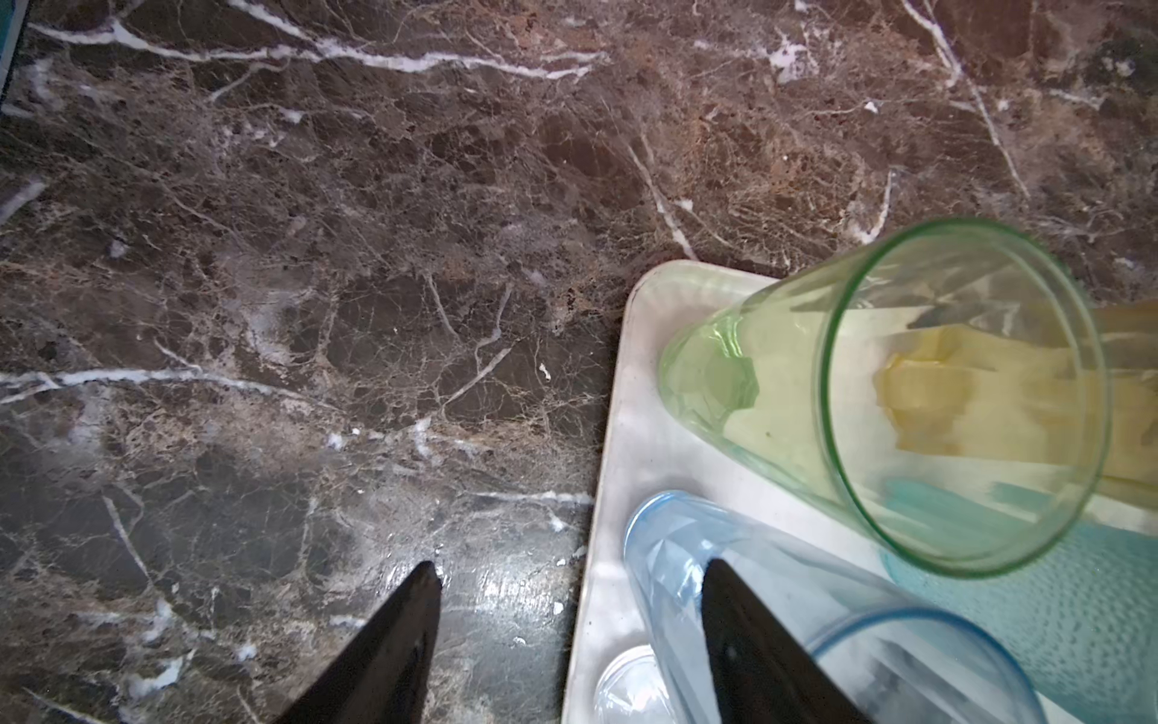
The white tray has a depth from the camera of 0.232 meters.
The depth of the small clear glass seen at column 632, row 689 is 0.225 meters.
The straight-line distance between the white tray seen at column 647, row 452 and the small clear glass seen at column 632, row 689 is 0.122 meters.
